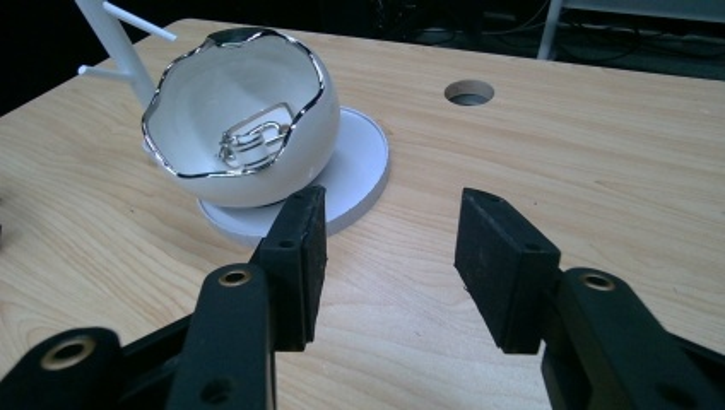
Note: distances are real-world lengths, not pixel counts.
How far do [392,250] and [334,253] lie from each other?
0.136 ft

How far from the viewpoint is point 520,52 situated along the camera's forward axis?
1.637 meters

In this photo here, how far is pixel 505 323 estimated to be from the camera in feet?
0.259

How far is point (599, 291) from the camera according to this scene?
2.57 inches

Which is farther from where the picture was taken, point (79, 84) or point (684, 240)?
point (79, 84)

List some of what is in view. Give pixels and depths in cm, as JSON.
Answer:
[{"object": "white bowl", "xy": [238, 128], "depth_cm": 31.4}]

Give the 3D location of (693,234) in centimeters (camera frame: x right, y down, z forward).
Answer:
(21.3, 1.9, 23.7)

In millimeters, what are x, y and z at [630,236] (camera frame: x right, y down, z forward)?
(177, 21, 243)

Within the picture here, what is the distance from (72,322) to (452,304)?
0.260 metres

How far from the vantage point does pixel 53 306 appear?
269mm

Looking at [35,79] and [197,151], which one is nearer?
[197,151]

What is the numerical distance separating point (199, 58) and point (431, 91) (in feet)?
0.741

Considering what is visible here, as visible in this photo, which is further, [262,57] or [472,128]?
[472,128]

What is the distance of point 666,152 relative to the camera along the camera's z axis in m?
0.288

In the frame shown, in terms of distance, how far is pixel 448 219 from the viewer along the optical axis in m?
0.272

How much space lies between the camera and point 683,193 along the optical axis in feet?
0.853

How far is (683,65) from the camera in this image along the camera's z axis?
1443 mm

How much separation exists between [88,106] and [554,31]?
1.486 meters
